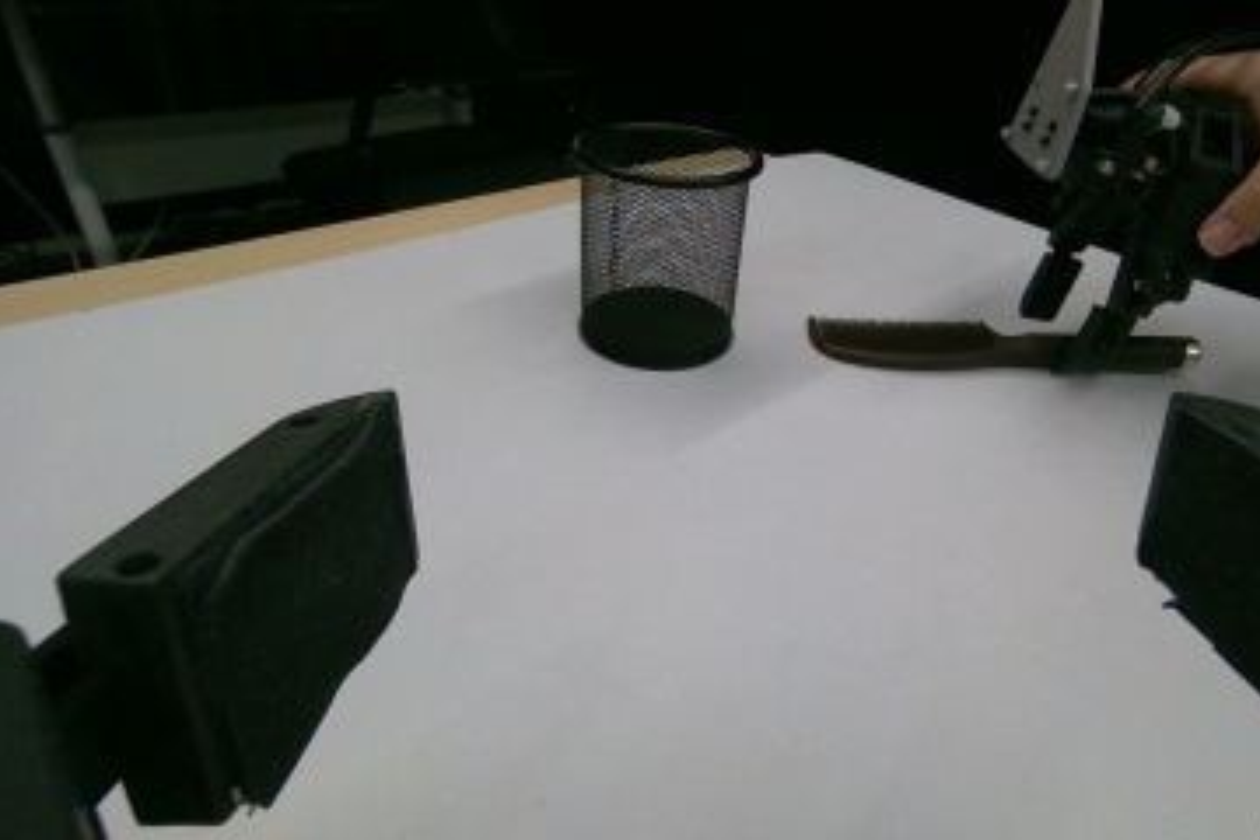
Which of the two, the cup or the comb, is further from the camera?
the comb

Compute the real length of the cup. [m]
roughly 0.128 metres

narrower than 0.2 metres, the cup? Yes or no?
yes

